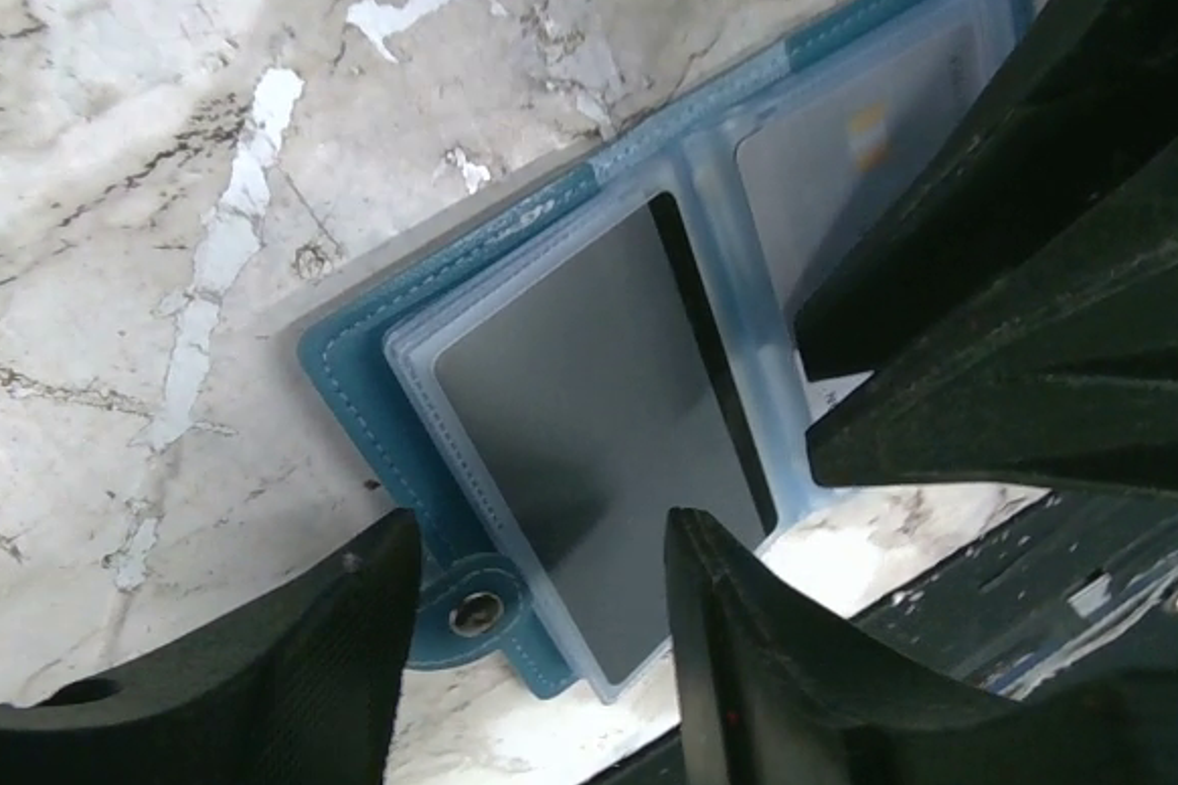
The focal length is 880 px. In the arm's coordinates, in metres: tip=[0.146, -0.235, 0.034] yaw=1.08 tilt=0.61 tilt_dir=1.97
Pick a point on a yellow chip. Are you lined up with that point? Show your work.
Yellow chip: pixel (865, 152)
Where the gripper would land if lowered vertically: (518, 496)
Gap right in the image ≈ 0.073 m
Gap up in the image ≈ 0.057 m
Image right, in the arm's axes = (cos(yaw), sin(yaw)) = (cos(1.08), sin(1.08)) = (0.471, 0.882)
Image up, in the arm's axes = (-sin(yaw), cos(yaw)) = (-0.882, 0.471)
Move = gap right · image right + gap up · image up = 0.073 · (0.471, 0.882) + 0.057 · (-0.882, 0.471) = (-0.016, 0.091) m
Target = tip + move = (0.146, -0.235) + (-0.016, 0.091) = (0.130, -0.144) m
Length of the move = √((-0.016)² + 0.091²) = 0.092 m
Lined up (within 0.02 m)? 0.092 ≥ 0.02, so no
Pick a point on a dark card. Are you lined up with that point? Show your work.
Dark card: pixel (590, 438)
Where the gripper would land if lowered vertically: (518, 496)
Gap right in the image ≈ 0.015 m
Gap up in the image ≈ 0.008 m
Image right, in the arm's axes = (cos(yaw), sin(yaw)) = (cos(1.08), sin(1.08)) = (0.471, 0.882)
Image up, in the arm's axes = (-sin(yaw), cos(yaw)) = (-0.882, 0.471)
Move = gap right · image right + gap up · image up = 0.015 · (0.471, 0.882) + 0.008 · (-0.882, 0.471) = (0.000, 0.017) m
Target = tip + move = (0.146, -0.235) + (0.000, 0.017) = (0.146, -0.218) m
Length of the move = √(0.000² + 0.017²) = 0.017 m
Lined up (within 0.02 m)? 0.017 < 0.02, so yes
